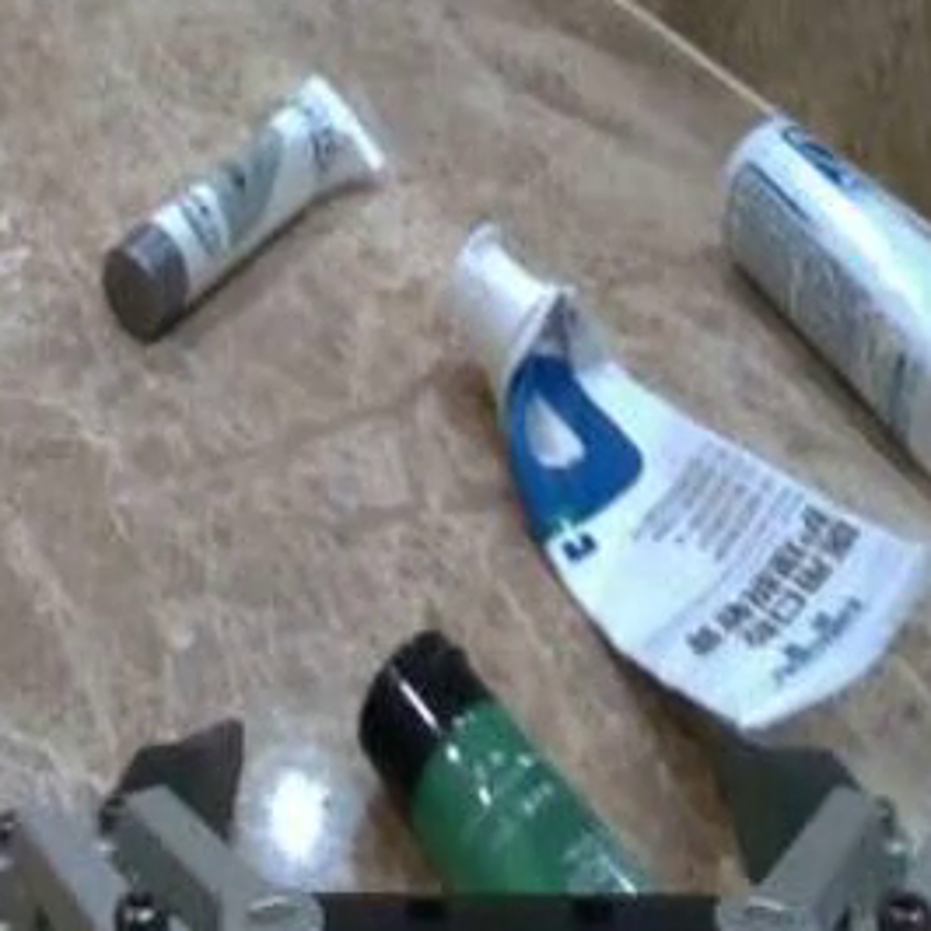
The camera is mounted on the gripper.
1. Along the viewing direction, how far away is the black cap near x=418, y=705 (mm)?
around 217 millimeters
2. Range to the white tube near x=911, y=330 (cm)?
around 31.0 centimeters
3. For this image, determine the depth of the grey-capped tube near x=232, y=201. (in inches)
around 13.2 inches
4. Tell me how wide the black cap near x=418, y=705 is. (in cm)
around 1.7 centimeters
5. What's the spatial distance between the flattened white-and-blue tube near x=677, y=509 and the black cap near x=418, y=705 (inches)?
around 3.5 inches
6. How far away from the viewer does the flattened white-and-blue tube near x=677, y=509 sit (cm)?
around 27.7 centimeters
